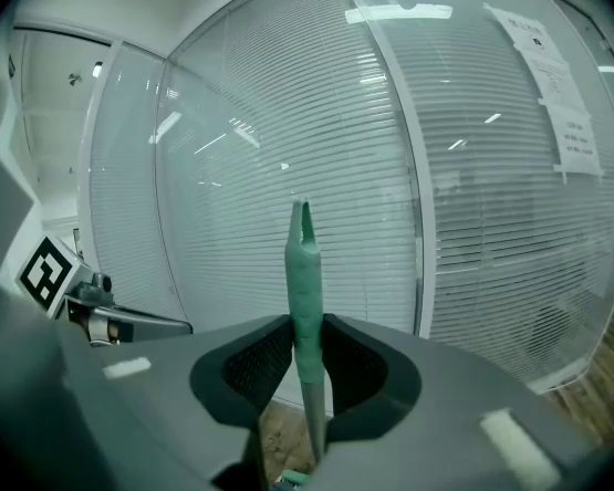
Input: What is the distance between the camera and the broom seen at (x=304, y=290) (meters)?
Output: 0.100
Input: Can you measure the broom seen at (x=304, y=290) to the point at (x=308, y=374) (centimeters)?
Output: 7.7
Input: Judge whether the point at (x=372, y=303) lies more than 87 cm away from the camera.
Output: No.
